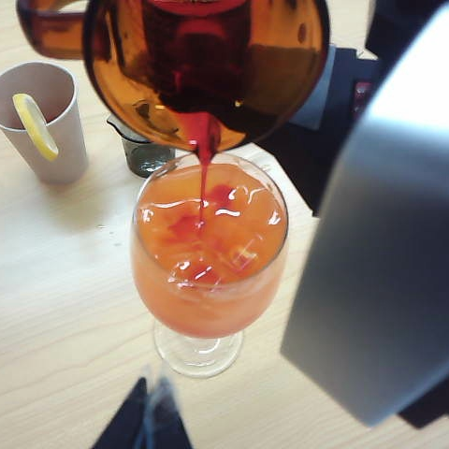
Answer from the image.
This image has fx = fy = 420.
Operator: How far does the hand have to reach forward to get level with the lemon slice? Tell me briefly.
Robot: 23.7 cm forward.
Operator: do i go right to grab the white paper cup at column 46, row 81?
Robot: No.
Operator: Report the lemon slice's offset above or below the gripper's aim line in the gripper's frame. Answer in a sentence.
Robot: Go 0.3 cm up.
Operator: side-to-side offset of the lemon slice from fingertips
Tell me briefly.
Robot: Just about 10.8 cm to the left.
Operator: What is the projected distance from the fingertips to the white paper cup along the approach direction? Tell me briefly.
Robot: Around 32.1 cm forward.
